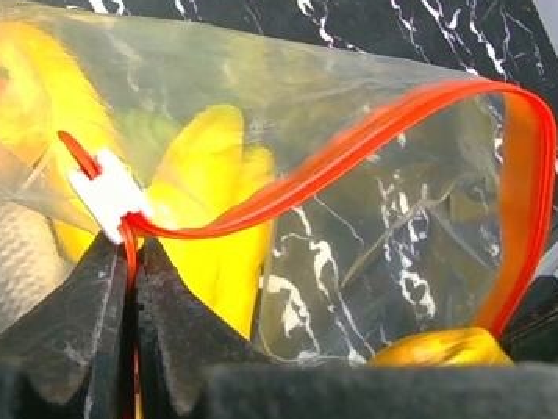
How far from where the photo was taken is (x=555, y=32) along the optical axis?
0.66 metres

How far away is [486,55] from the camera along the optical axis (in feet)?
1.97

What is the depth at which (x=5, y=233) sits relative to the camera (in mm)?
248

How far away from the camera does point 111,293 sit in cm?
10.2

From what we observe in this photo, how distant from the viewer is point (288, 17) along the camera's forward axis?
0.47 metres

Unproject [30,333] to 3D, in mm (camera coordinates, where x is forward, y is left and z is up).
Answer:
(85, 32, -16)

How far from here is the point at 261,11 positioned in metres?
0.46

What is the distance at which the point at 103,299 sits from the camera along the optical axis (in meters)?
0.10

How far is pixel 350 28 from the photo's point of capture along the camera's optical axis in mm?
508

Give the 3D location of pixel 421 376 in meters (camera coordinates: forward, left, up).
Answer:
(0.036, -0.007, -0.008)

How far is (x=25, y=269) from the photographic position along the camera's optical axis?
248 mm
